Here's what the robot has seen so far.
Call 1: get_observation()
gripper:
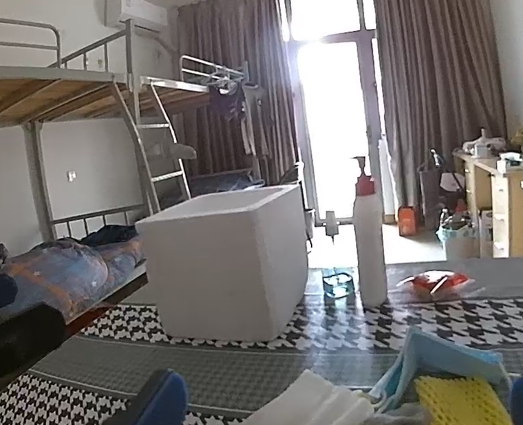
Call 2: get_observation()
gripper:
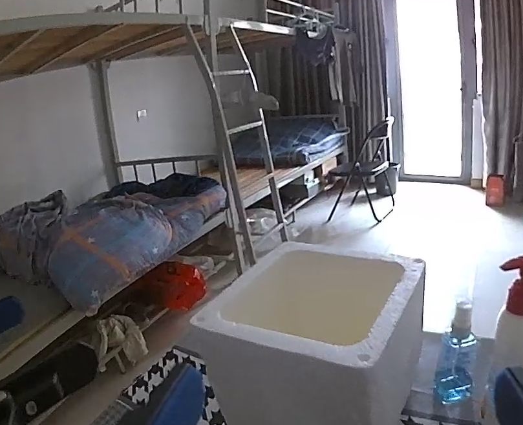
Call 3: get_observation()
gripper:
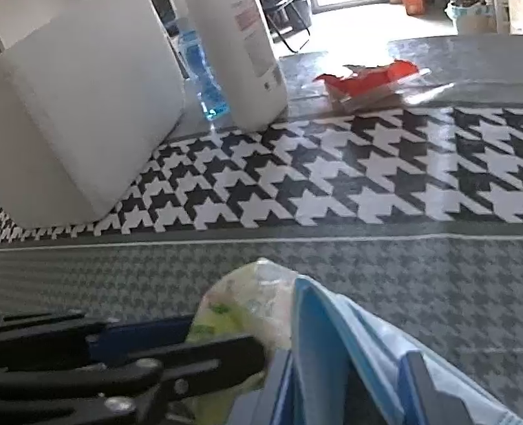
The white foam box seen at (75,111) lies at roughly 0.28 metres from the camera.
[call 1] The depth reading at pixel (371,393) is 0.28 metres.
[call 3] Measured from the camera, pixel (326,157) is 0.26 metres away.
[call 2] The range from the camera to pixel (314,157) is 3.28 metres.
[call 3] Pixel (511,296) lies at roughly 0.14 metres from the camera.
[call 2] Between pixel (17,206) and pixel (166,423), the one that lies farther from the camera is pixel (17,206).
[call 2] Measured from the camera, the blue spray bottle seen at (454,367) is 0.36 metres away.
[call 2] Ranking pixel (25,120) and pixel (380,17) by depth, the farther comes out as pixel (380,17).
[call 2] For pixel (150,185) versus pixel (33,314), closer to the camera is pixel (33,314).
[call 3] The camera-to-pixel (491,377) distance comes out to 0.12 metres.
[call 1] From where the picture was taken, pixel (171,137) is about 2.35 metres away.
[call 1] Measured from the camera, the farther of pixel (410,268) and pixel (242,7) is pixel (242,7).
